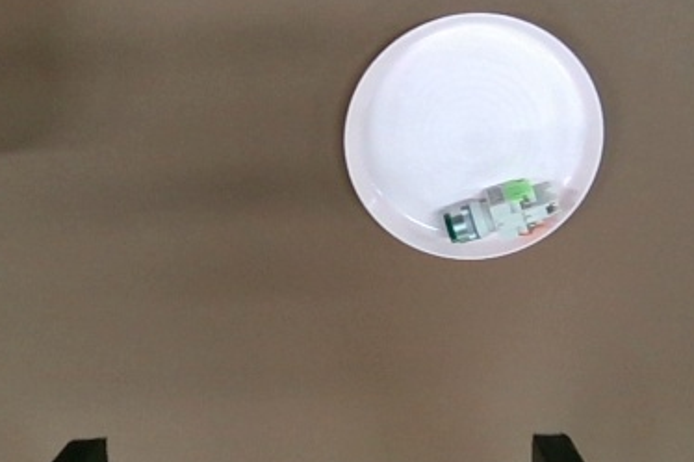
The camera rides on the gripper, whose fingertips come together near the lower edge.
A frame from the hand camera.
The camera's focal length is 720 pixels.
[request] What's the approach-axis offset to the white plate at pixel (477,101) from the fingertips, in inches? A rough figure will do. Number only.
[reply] 14
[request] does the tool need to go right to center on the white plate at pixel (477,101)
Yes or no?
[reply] Yes
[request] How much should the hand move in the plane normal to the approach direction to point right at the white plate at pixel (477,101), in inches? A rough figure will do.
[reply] right: 4 and up: 3
